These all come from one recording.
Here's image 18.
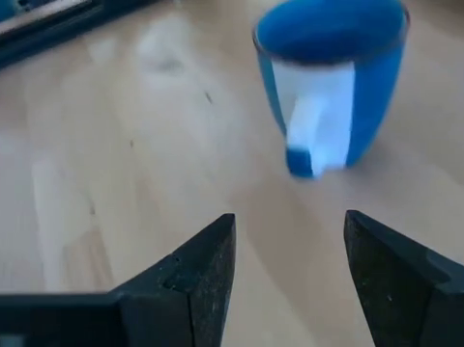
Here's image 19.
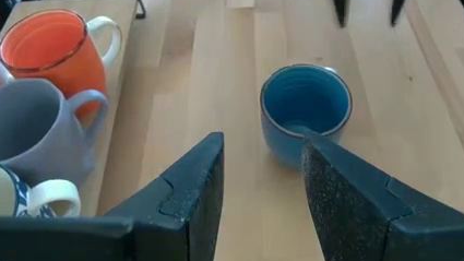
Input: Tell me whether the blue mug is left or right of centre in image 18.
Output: right
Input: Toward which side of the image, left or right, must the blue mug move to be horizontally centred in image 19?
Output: left
